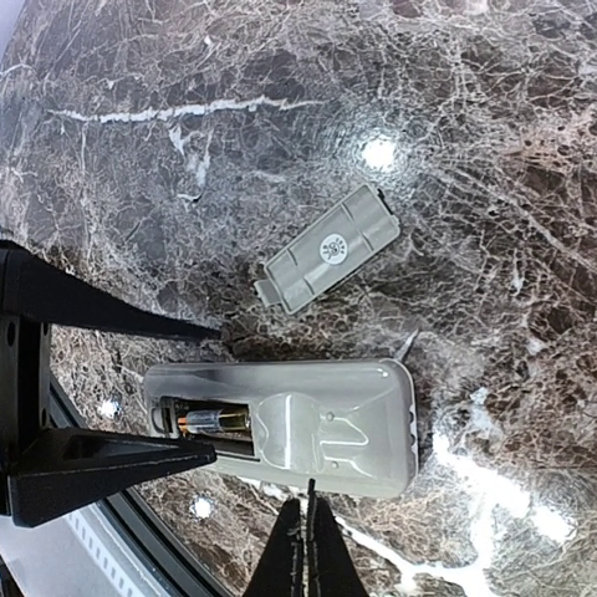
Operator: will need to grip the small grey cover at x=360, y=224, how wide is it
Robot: 2.4 cm.
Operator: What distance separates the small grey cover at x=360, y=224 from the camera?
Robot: 15.0 cm.
